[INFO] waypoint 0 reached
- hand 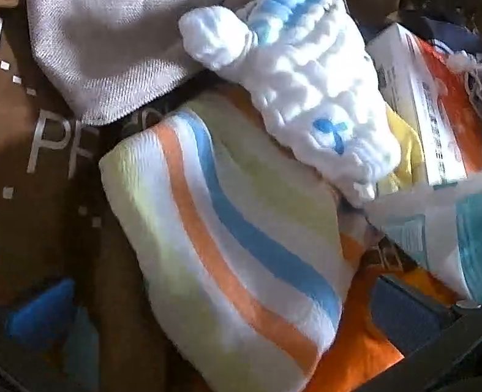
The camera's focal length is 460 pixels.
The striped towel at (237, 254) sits 180 mm from the camera.
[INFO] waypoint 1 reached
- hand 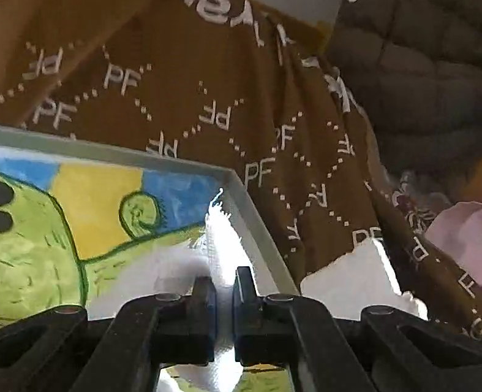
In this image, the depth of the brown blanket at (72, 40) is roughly 361 mm.
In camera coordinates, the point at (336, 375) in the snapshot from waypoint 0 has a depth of 186 mm.
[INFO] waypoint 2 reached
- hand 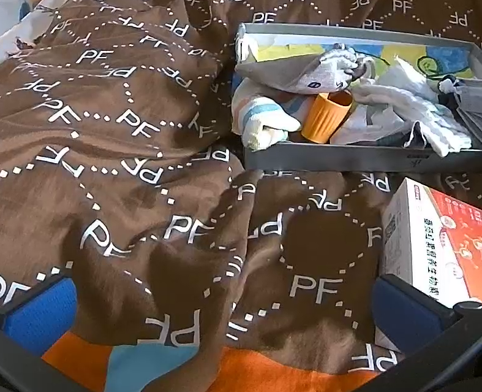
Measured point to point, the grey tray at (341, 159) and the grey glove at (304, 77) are 89 mm apart.
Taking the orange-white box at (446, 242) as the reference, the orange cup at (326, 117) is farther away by 106 mm.
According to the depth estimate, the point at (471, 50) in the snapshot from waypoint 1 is 601 mm from the camera.
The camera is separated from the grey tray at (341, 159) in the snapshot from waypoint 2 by 417 mm.
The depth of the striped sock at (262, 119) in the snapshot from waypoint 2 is 367 mm.
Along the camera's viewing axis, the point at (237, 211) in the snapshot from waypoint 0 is 193 mm out.
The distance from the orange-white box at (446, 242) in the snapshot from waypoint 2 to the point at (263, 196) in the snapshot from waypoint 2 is 155 mm.
